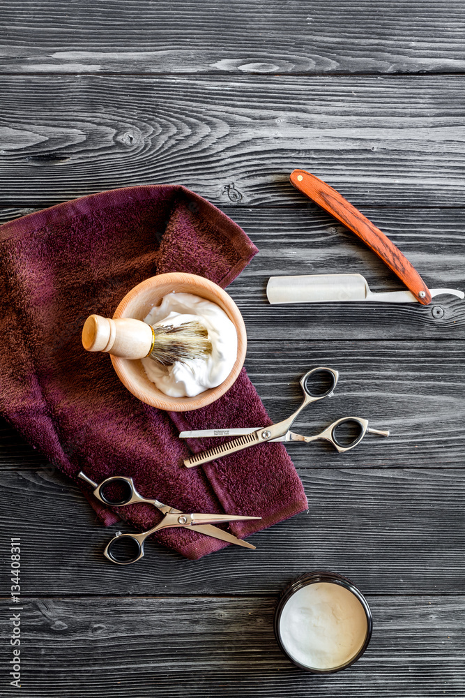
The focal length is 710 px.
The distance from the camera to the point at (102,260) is 59.8 centimeters.
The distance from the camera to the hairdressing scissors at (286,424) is 60.3 centimeters.
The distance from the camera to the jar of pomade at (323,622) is 59.7 centimeters.
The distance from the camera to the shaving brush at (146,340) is 52.7 centimeters.
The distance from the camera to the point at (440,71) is 62.1 centimeters.
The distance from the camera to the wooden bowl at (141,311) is 56.6 centimeters.
